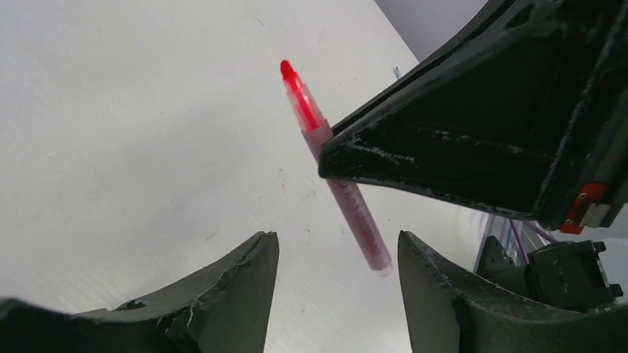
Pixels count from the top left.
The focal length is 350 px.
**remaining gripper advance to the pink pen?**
2.2 centimeters

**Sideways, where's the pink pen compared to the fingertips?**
left: 0.7 centimeters

